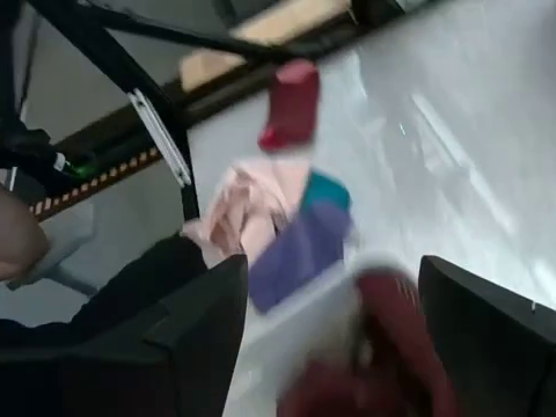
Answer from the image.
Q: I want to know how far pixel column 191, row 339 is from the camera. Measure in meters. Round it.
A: Maybe 0.06 meters.
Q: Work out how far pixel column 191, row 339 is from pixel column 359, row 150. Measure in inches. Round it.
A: My estimate is 18 inches.
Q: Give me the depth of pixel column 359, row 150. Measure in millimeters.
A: Close to 485 millimeters.
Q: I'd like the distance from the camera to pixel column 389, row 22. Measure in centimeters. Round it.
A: Somewhere near 56 centimeters.
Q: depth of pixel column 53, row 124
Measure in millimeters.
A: 2315 millimeters.
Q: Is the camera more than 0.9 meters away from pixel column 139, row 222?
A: no
